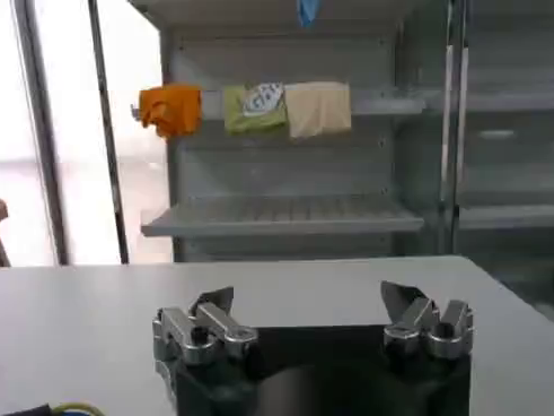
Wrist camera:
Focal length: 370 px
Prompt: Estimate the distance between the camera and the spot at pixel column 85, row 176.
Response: 1.83 m

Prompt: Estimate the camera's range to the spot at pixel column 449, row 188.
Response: 1.01 m

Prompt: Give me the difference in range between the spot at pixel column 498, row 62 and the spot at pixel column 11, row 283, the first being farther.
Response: 0.82 m

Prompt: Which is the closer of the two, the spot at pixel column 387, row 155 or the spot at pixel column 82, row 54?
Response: the spot at pixel column 387, row 155

